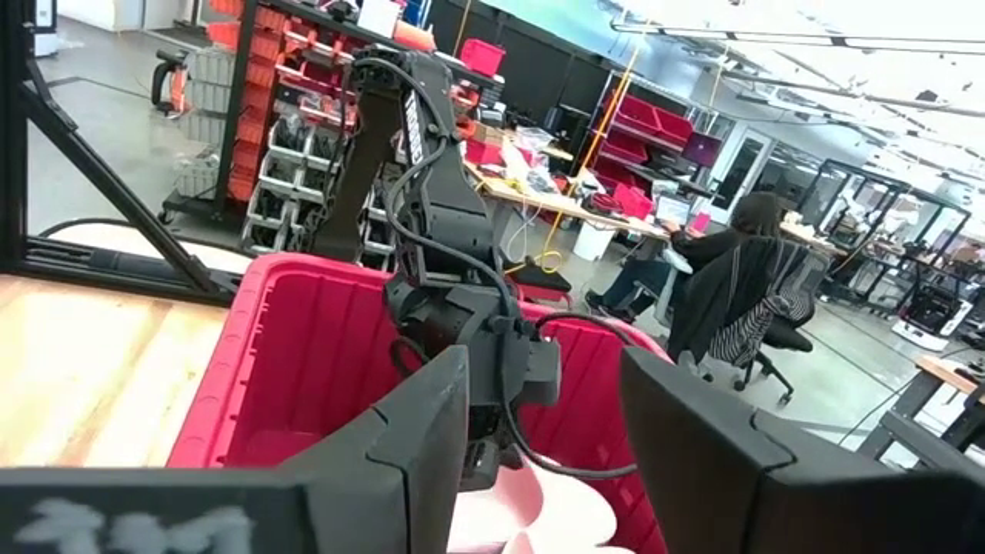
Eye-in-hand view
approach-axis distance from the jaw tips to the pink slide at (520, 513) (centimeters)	28
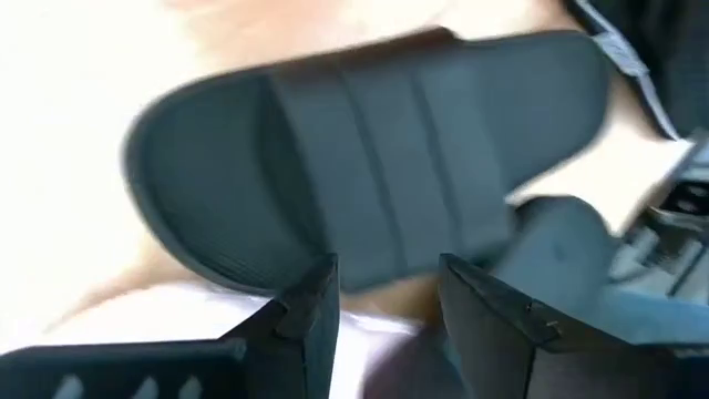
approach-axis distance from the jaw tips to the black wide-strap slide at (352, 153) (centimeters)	3
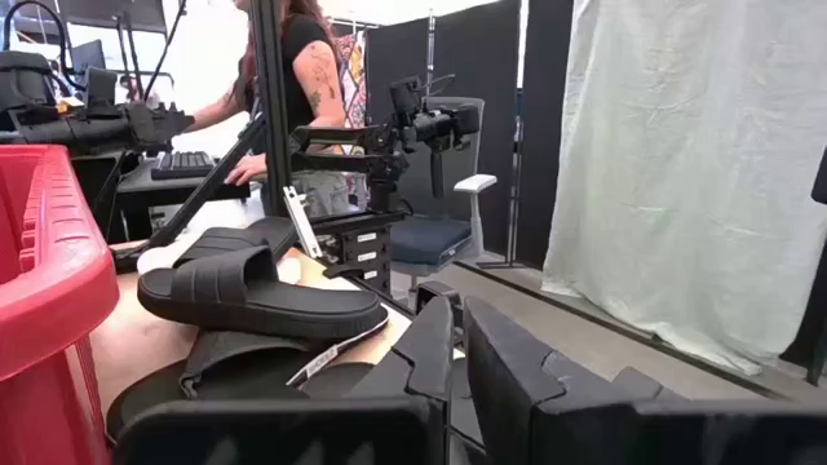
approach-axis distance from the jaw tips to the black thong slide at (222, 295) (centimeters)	24
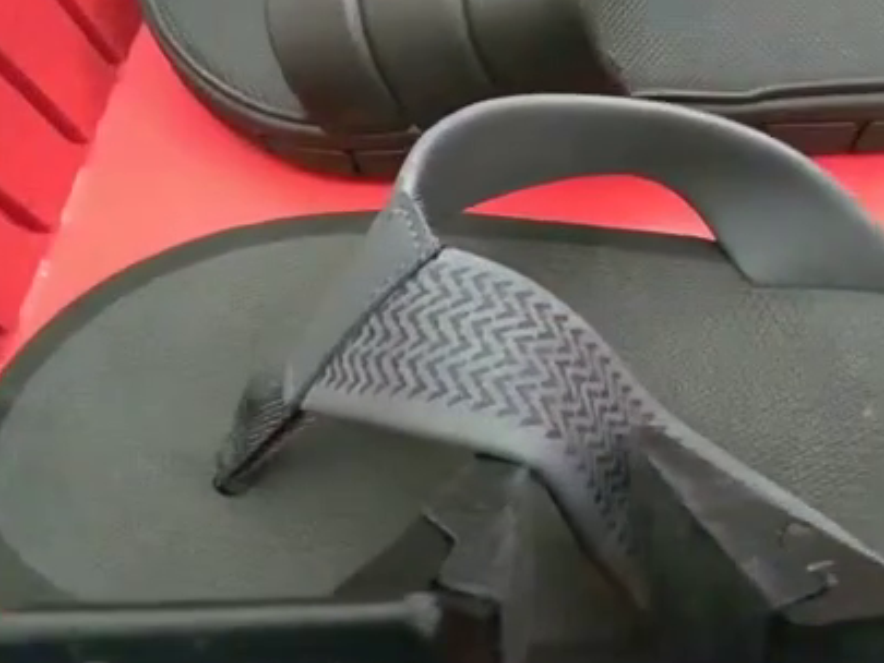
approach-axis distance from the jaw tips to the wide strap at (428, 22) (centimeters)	6
